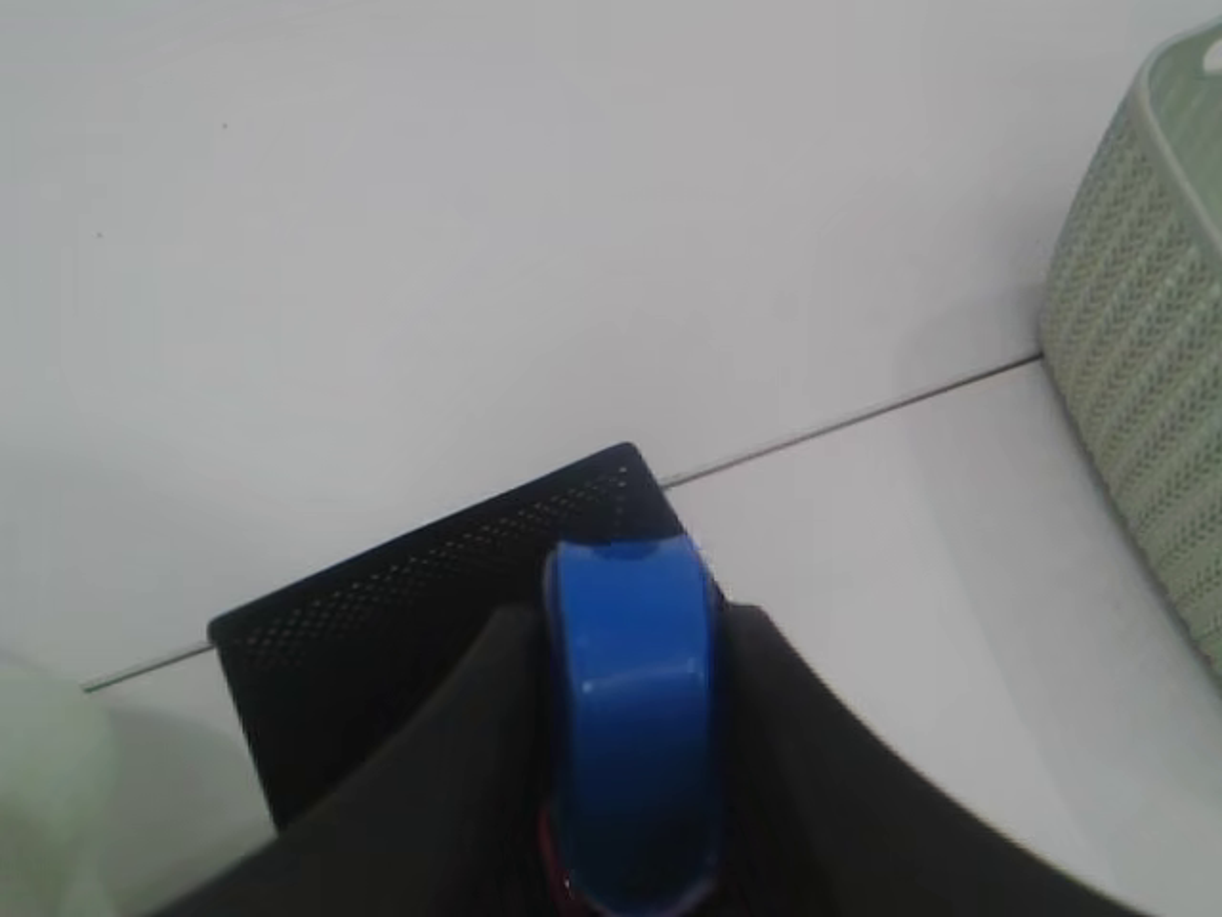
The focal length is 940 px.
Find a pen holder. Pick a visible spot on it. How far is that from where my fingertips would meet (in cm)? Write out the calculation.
Where the fingertips would meet: pixel (628, 674), depth ≈ 12.0 cm
Pen holder: pixel (411, 591), depth ≈ 14.5 cm
Forward = object depth − fingertip depth = 14.5 − 12.0 = 2.5 cm
Right of the fingertips ≈ -3.3 cm
Down from the fingertips ≈ -0.6 cm
Distance = √(forward² + right² + down²) = √(2.5² + (-3.3)² + (-0.6)²) = 4.2 cm
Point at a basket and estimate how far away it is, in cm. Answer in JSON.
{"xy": [1148, 363], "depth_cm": 23.5}
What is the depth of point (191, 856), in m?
0.22
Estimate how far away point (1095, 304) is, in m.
0.25
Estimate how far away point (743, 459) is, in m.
0.28
